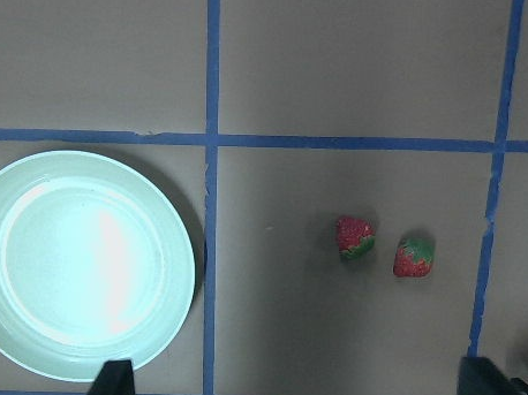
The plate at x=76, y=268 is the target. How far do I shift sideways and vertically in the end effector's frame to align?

Go 17.3 cm to the left and 4.6 cm down.

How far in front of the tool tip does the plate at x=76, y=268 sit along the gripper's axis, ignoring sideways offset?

Roughly 30.0 cm ahead of the tips.

